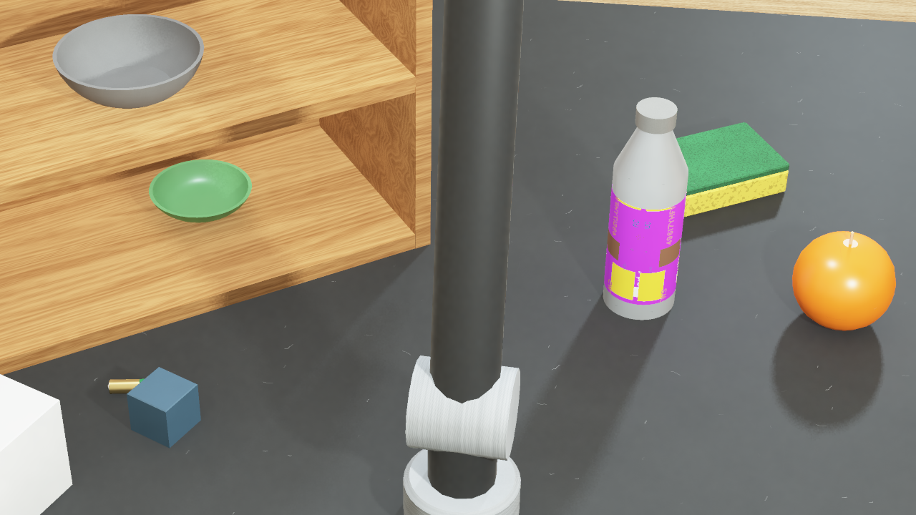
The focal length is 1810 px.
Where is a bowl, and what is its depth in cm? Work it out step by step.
Position in the image: (129, 59)
Opposite edges: (53, 61), (200, 61)
Apparent size = 200 - 53 = 147 px
Actual size: about 10.8 cm
Distance = focal length * actual size / apparent size = 1810 * 10.8 / 147 = 133.0 cm
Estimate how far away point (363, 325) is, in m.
1.40
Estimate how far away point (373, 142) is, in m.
1.50
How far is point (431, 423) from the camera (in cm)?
115.6
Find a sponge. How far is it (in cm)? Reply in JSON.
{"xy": [730, 168], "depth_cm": 152.9}
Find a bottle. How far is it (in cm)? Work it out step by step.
Position in the image: (646, 216)
Opposite edges: (610, 205), (683, 211)
Apparent size = sqrt((683 - 610)^2 + (211 - 205)^2) = 73 px
Actual size: about 5.5 cm
Distance = focal length * actual size / apparent size = 1810 * 5.5 / 73 = 136.4 cm
